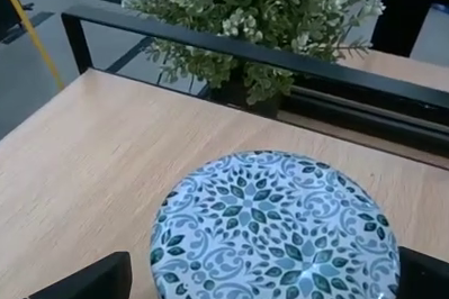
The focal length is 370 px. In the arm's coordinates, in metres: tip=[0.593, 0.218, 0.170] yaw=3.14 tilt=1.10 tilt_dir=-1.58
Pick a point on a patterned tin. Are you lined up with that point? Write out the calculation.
Patterned tin: at (277, 268)
Where the gripper would land if lowered vertically: (256, 261)
Error right in the picture ≈ 0.002 m
Error up in the picture ≈ -0.017 m
Picture right, in the arm's axes = (cos(yaw), sin(yaw)) = (cos(3.14), sin(3.14)) = (-1.000, 0.002)
Picture up, in the arm's axes = (-sin(yaw), cos(yaw)) = (-0.002, -1.000)
Move = error right × picture right + error up × picture up = 0.002 × (-1.000, 0.002) + (-0.017) × (-0.002, -1.000) = (-0.002, 0.017) m
Target = tip + move = (0.593, 0.218) + (-0.002, 0.017) = (0.591, 0.235) m
Distance to move = √((-0.002)² + 0.017²) = 0.017 m
Lined up (within 0.02 m)? 0.017 < 0.02, so yes
